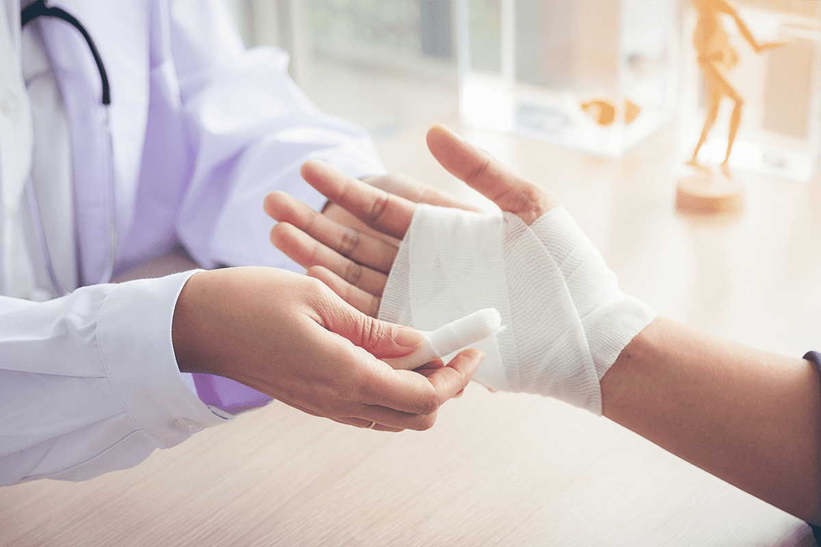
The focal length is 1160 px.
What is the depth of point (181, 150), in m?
0.776
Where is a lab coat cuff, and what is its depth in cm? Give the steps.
Position in the image: (150, 360)
Edge pixels: (127, 281), (176, 444)
Size in pixels = √((176 − 127)² + (444 − 281)²) = 170 px
Real size ≈ 8.0 cm
Distance = focal length × real size / size in pixels = 1160 × 8.0 / 170 = 54.6 cm
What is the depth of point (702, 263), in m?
0.777
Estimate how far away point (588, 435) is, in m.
0.627
